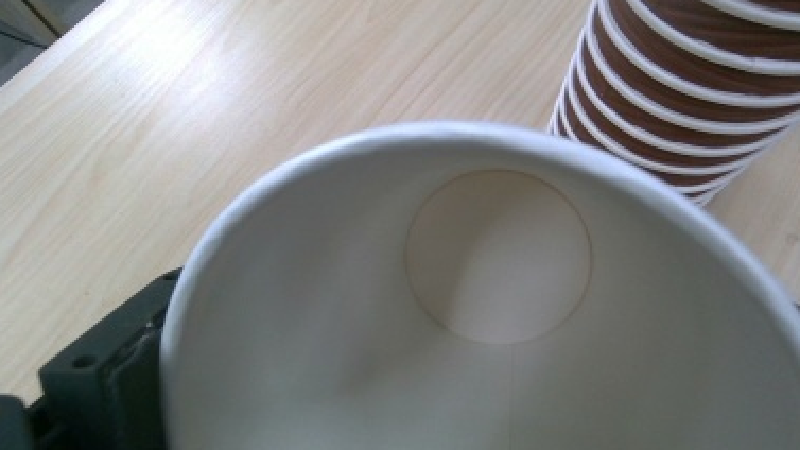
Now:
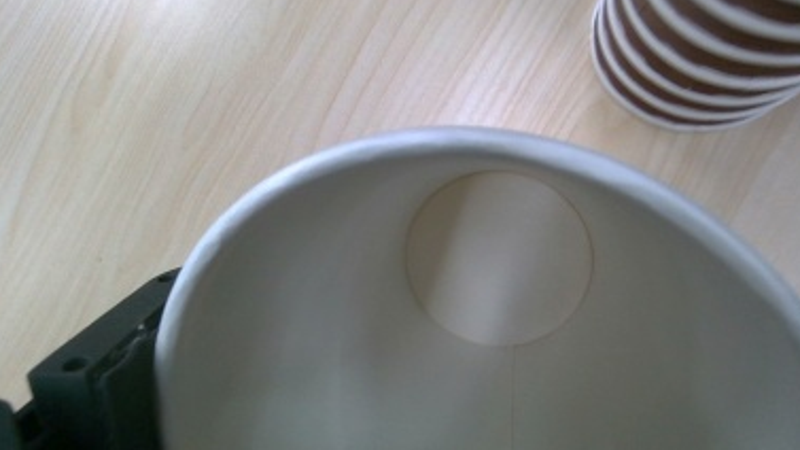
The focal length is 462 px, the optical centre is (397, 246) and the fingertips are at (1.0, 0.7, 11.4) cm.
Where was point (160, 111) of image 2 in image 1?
[176, 170]
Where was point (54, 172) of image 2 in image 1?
[64, 213]
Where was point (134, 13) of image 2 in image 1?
[171, 95]
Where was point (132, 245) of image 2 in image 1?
[121, 282]
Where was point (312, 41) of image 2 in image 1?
[318, 130]
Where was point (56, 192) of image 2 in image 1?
[61, 229]
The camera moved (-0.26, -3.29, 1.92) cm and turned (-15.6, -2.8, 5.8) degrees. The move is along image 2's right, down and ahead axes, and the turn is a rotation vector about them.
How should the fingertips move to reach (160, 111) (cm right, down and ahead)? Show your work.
Same point in image 1: (176, 170)
Lens distortion: small
With the camera's turn undone = (176, 170) rotated by (15.6, 2.8, -5.8) degrees = (174, 59)
Disparity in y = 59 - 111 = -52 px
Pixels from centre = 59 - 246 = -187 px
Depth = (focal length · move down - pixels from centre · move ahead) / disparity = (462 · (-3.29) - (-187) · 1.92) / (-52) = (-1519.98 - (-359.04)) / (-52) = -1160.94 / (-52) = 22.3 cm
Right of the camera = (x - centre x) · depth / focal length = (160 - 397) · 22.3 / 462 = -11.4 cm
Down from the camera = (y - centre y) · depth / focal length = (111 - 246) · 22.3 / 462 = -6.5 cm
From the fingertips = (right, down, depth) - fingertips = (-11.4, -6.5, 22.3) - (1.0, 0.7, 11.4) = (-12.4, -7.2, 10.9) cm
Between the fingers? no
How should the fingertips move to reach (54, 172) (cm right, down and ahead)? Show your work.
Same point in image 1: (64, 213)
Lens distortion: small
With the camera's turn undone = (64, 213) rotated by (15.6, 2.8, -5.8) degrees = (75, 119)
Disparity in y = 119 - 172 = -53 px
Pixels from centre = 119 - 246 = -127 px
Depth = (focal length · move down - pixels from centre · move ahead) / disparity = (462 · (-3.29) - (-127) · 1.92) / (-53) = (-1519.98 - (-243.84)) / (-53) = -1276.14 / (-53) = 24.1 cm
Right of the camera ≈ -18.1 cm
Down from the camera ≈ -3.9 cm
From the fingertips = (right, down, depth) - fingertips = (-18.1, -3.9, 24.1) - (1.0, 0.7, 11.4) = (-19.1, -4.6, 12.7) cm
Between the fingers? no
